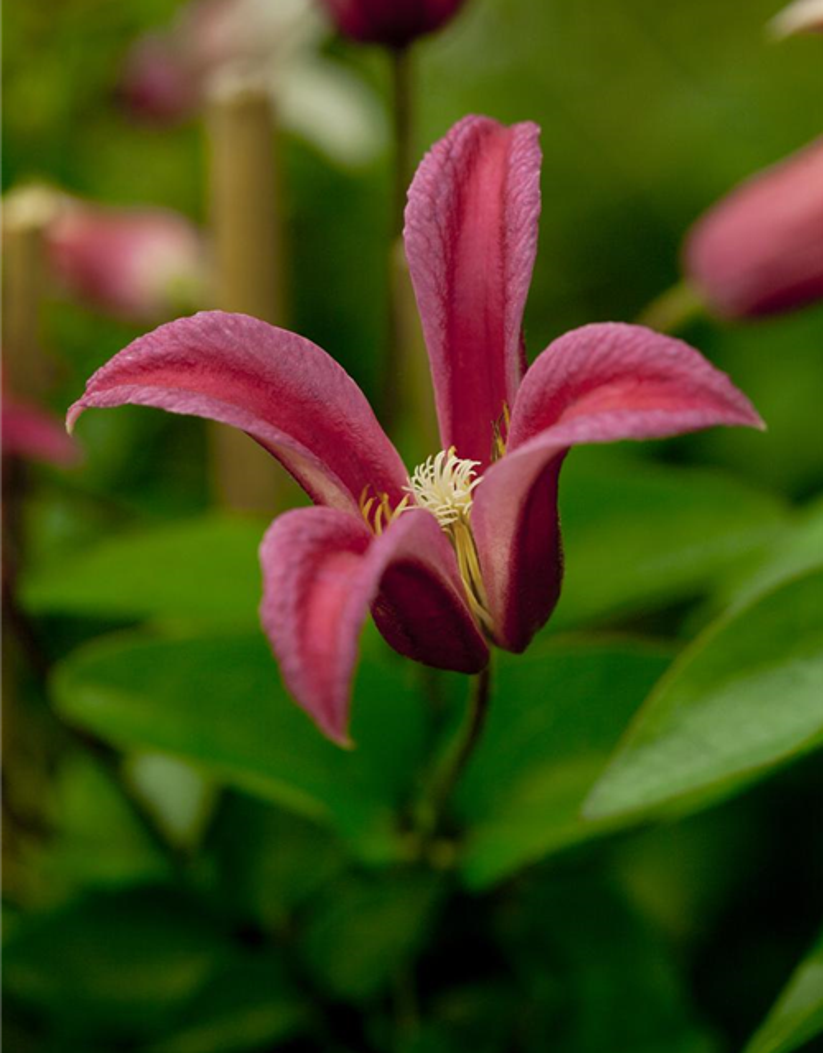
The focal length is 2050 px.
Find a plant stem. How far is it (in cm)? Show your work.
Position in the image: (394, 239)
Edge pixels: (390, 430), (404, 48)
Apparent size = sqrt((404 - 390)^2 + (430 - 48)^2) = 382 px
Actual size ≈ 4.7 cm
Depth = focal length * actual size / apparent size = 2050 * 4.7 / 382 = 25.2 cm
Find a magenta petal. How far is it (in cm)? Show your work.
Position in the image: (474, 272)
Edge pixels: (468, 456), (481, 117)
Apparent size = sqrt((481 - 468)^2 + (456 - 117)^2) = 339 px
Actual size ≈ 3.2 cm
Depth = focal length * actual size / apparent size = 2050 * 3.2 / 339 = 19.4 cm
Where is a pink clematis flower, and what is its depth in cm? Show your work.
Position in the image: (489, 413)
Edge pixels: (267, 630), (539, 152)
Apparent size = sqrt((539 - 267)^2 + (630 - 152)^2) = 550 px
Actual size ≈ 4.9 cm
Depth = focal length * actual size / apparent size = 2050 * 4.9 / 550 = 18.3 cm
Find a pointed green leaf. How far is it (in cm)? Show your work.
Position in the image: (252, 723)
Edge pixels: (61, 667), (410, 772)
Apparent size = sqrt((410 - 61)^2 + (772 - 667)^2) = 364 px
Actual size ≈ 4.0 cm
Depth = focal length * actual size / apparent size = 2050 * 4.0 / 364 = 22.5 cm
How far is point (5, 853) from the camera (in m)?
0.27
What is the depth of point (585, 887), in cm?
24.1
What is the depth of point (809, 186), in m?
0.25
